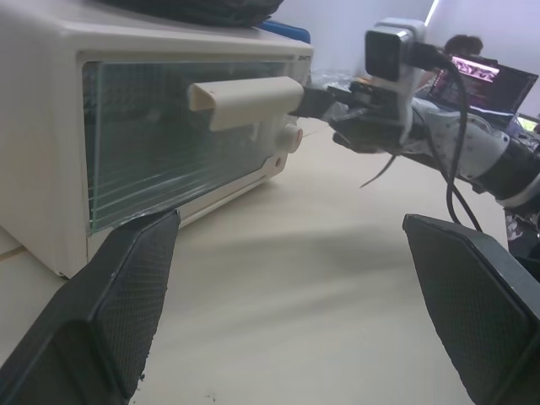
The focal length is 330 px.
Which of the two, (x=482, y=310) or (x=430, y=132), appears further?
(x=430, y=132)

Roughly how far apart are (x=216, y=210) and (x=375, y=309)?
18.5 centimetres

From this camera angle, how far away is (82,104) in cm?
18.1

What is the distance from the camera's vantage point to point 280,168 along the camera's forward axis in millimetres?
429

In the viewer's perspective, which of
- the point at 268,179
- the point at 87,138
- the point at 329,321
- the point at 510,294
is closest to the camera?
the point at 510,294

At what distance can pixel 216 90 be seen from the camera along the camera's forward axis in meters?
0.225

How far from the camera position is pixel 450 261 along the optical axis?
0.255 ft

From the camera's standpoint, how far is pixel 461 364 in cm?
7.3

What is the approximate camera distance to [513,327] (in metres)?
0.060

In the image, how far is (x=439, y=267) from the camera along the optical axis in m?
0.082

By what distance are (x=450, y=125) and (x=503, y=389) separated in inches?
12.03

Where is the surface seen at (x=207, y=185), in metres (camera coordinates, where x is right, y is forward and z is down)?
(-0.060, 0.321, -0.018)

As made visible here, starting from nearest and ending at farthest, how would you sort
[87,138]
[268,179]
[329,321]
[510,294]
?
[510,294]
[87,138]
[329,321]
[268,179]

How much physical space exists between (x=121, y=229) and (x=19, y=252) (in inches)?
9.34

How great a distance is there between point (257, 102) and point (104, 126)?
11.0cm

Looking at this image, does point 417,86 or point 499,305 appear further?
point 417,86

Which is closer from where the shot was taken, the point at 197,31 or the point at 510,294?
the point at 510,294

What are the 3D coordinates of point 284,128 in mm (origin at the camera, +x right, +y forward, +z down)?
(17, 387, -88)

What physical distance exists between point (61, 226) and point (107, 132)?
67mm

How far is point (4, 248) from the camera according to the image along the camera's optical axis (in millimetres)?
252

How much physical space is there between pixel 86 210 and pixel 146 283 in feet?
0.550

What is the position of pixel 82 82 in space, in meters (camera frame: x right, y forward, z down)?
(-0.100, 0.176, -0.065)

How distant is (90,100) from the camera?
18.5 cm
